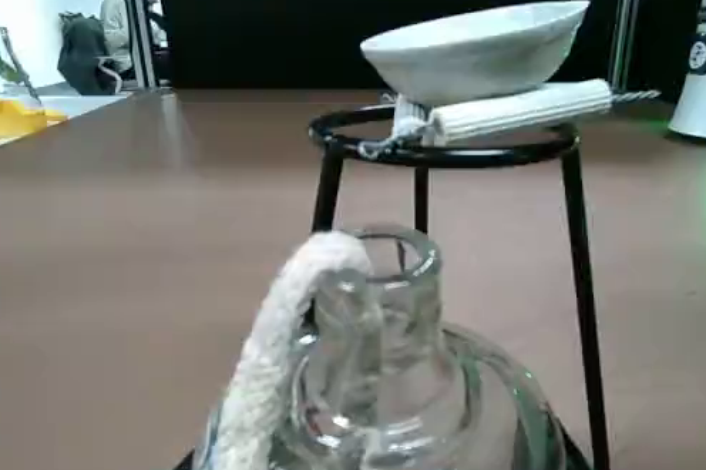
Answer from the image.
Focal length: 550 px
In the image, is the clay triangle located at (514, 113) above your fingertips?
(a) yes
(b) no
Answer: a
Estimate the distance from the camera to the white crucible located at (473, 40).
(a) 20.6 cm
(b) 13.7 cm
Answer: b
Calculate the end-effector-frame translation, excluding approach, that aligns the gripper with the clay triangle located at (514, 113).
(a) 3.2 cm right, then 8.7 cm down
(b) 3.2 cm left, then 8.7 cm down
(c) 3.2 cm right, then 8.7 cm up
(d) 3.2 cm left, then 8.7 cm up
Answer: c
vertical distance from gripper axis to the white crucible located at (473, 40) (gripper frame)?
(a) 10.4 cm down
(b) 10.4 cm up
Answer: b
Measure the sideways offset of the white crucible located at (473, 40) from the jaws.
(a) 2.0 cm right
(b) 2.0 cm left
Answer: a
